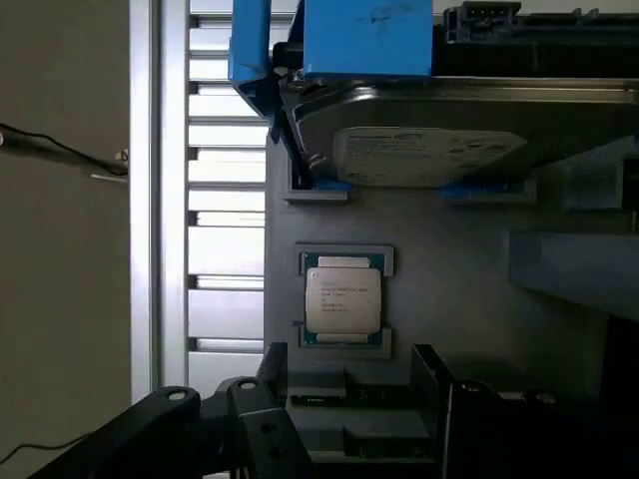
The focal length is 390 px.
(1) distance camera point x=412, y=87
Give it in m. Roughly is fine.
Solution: Depth: 0.08 m.
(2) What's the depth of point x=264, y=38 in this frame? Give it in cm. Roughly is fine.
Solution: Depth: 7 cm.
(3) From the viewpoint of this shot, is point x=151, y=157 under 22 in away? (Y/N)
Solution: Y
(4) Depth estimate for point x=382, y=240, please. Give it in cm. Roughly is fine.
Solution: Approximately 23 cm.
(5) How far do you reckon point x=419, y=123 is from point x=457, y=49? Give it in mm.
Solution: Estimated: 24 mm.
